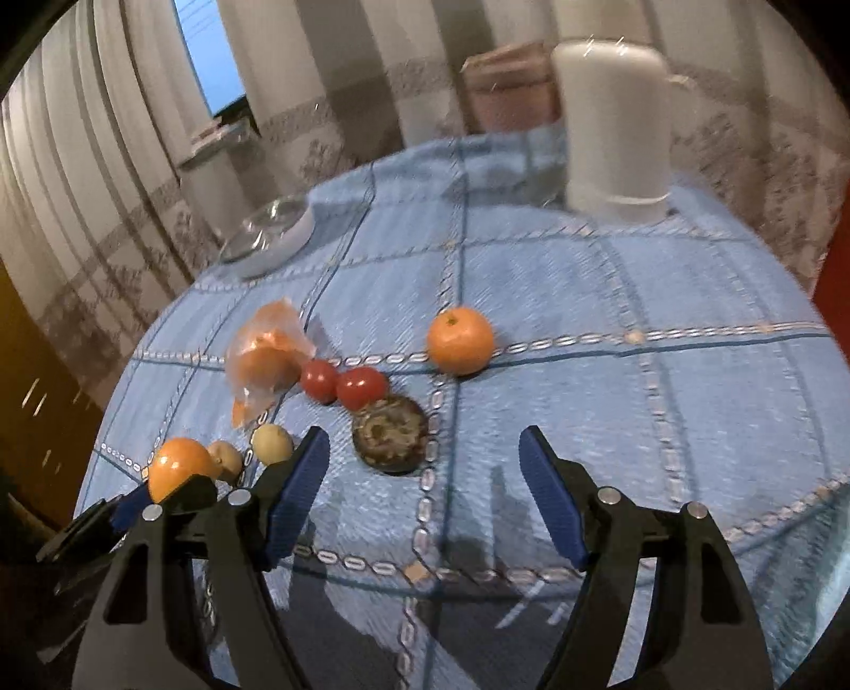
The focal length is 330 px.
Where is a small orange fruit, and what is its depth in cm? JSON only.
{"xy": [461, 343], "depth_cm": 17.8}
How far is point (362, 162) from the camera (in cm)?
49.6
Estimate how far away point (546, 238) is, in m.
0.26
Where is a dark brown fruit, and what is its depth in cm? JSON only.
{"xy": [388, 430], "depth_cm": 16.0}
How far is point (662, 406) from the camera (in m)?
0.14
